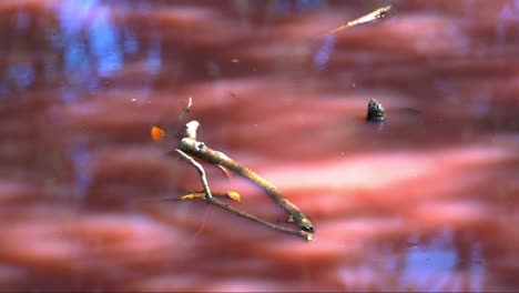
> Estimate depth: the thin stick at pixel (242, 171).
2.54 metres
